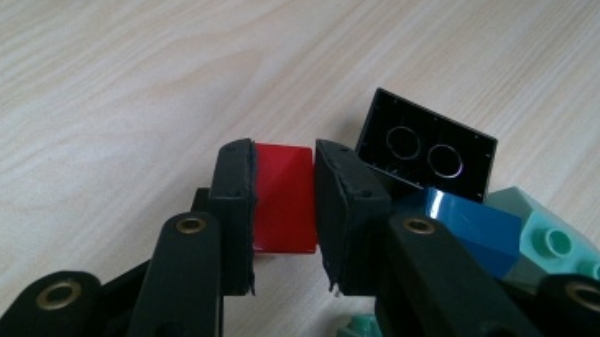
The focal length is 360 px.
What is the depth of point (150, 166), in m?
0.140
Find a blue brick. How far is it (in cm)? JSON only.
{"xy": [472, 222], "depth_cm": 11.0}
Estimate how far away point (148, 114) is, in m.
0.147
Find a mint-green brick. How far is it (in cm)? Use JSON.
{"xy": [549, 234], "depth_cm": 11.1}
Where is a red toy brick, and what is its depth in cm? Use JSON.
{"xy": [283, 198], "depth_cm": 10.6}
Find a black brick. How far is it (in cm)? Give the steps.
Position in the image: (424, 147)
Endpoints: (362, 131), (487, 186)
Size in the image = sqrt((487 - 362)^2 + (186 - 131)^2) = 137 px
Real size: about 4.8 cm
Distance from the camera = focal length * real size / size in the image = 360 * 4.8 / 137 = 12.6 cm
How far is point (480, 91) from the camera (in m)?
0.166
